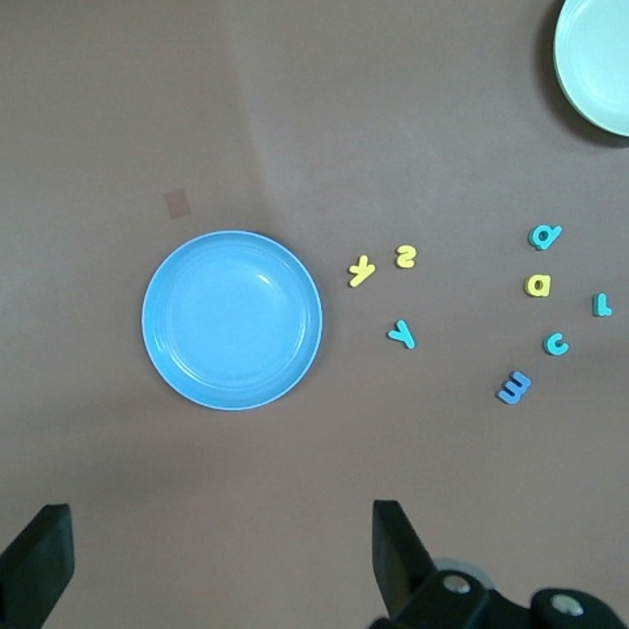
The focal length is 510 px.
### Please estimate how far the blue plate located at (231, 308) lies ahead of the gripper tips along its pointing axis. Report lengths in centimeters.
41.4 cm

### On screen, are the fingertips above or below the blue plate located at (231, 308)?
below

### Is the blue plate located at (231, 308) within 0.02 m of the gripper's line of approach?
nope

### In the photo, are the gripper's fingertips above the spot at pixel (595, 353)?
nope

